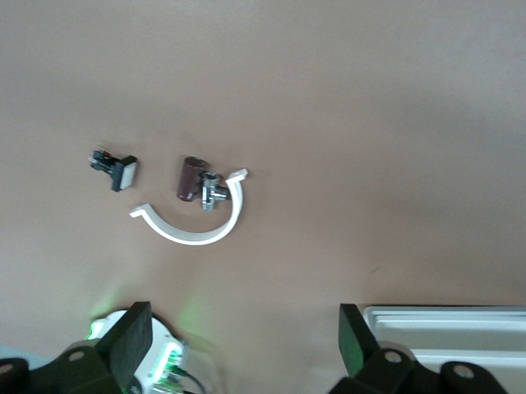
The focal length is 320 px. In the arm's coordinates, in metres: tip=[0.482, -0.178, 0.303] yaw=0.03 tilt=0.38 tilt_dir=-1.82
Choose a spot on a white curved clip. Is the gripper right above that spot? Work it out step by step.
White curved clip: pixel (167, 230)
Where the gripper would land: (281, 146)
Offset right in the picture ≈ -0.182 m
Offset up in the picture ≈ -0.138 m
Picture right, in the arm's axes = (cos(yaw), sin(yaw)) = (cos(0.03), sin(0.03)) = (1.000, 0.030)
Picture up, in the arm's axes = (-sin(yaw), cos(yaw)) = (-0.030, 1.000)
Move = offset right × picture right + offset up × picture up = -0.182 × (1.000, 0.030) + (-0.138) × (-0.030, 1.000) = (-0.178, -0.143) m
New position = tip + move = (0.482, -0.178) + (-0.178, -0.143) = (0.304, -0.321) m
Length of the move = √((-0.178)² + (-0.143)²) = 0.228 m
Lined up (within 0.02 m)? 0.228 ≥ 0.02, so no
